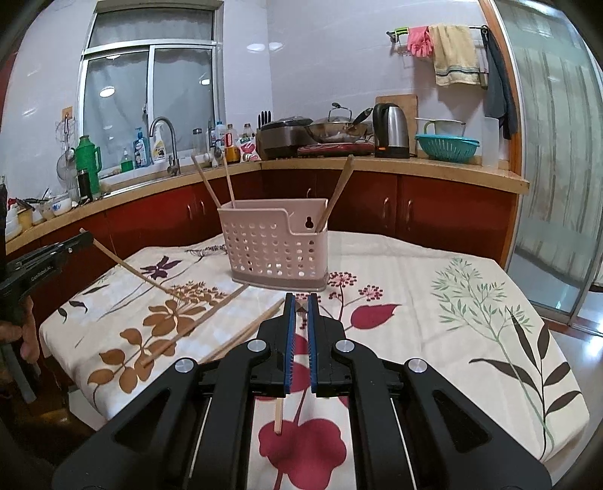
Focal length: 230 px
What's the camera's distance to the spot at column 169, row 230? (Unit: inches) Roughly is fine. About 34 in.
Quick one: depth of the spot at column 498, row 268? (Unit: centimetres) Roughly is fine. I'd say 38 cm.
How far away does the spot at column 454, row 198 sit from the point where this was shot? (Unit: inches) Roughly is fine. 22 in, roughly.
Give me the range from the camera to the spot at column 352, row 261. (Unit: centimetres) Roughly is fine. I'd estimate 49 cm.
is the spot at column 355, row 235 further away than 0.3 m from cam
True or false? true
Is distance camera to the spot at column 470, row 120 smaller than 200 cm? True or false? true
